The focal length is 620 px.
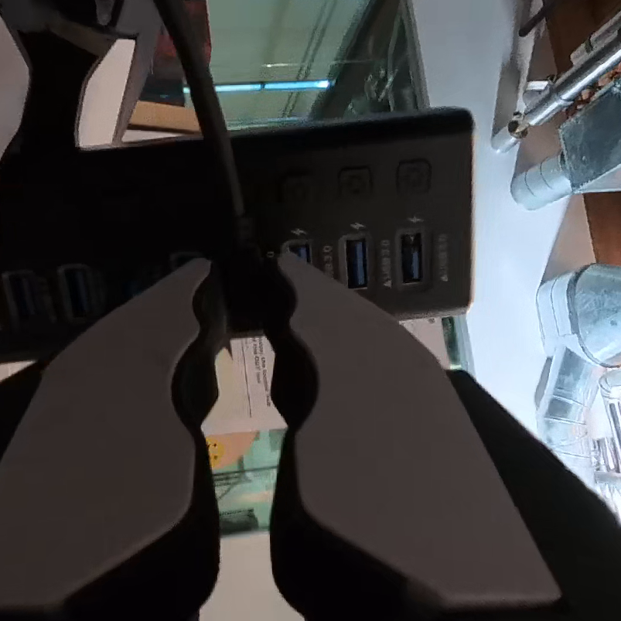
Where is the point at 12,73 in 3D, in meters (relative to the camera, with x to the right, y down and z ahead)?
(-0.063, -0.050, 0.125)

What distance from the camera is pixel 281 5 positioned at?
15.479ft

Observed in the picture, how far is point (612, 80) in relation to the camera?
8.437ft

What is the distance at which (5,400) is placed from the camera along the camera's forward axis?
0.284 ft

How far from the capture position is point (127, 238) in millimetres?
139

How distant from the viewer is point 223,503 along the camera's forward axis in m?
4.941

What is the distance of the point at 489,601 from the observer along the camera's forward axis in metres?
0.066

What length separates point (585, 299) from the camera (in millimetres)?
2875

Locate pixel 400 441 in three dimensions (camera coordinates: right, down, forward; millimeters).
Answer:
(11, 17, 85)

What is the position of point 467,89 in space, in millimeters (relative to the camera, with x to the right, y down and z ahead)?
(793, -1159, 3325)

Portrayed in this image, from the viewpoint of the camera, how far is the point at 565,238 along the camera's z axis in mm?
3304

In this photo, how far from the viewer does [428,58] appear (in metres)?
3.303
